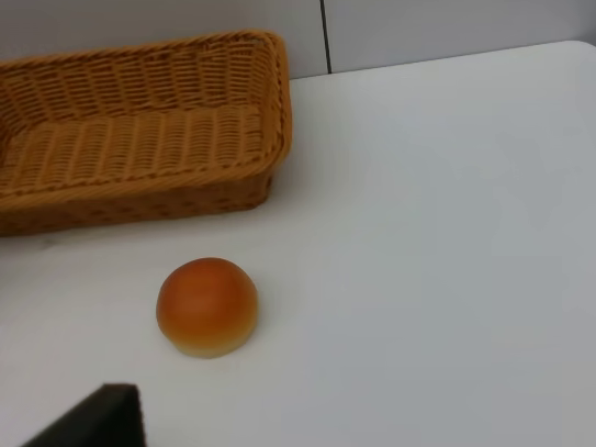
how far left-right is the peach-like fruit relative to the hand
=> 9.5 cm to the left
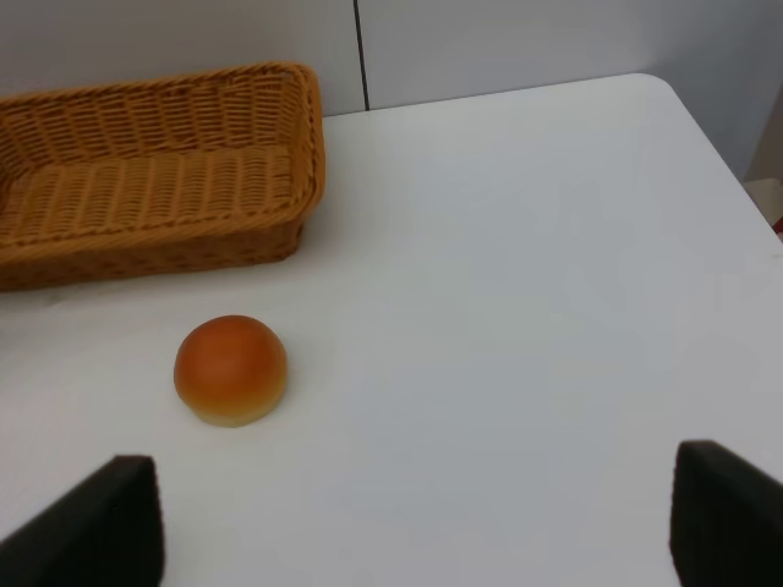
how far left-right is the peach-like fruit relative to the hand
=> 9.5 cm to the left
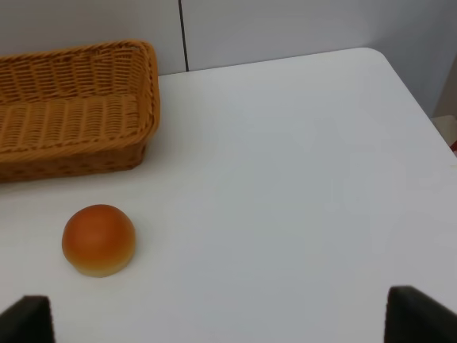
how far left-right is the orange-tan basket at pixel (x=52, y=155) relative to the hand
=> 15.2 cm to the left
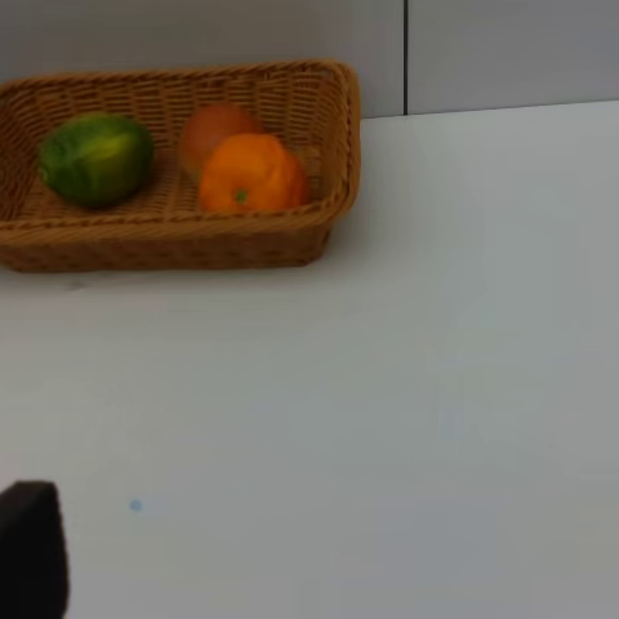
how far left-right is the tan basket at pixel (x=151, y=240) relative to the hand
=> 12.1 cm to the left
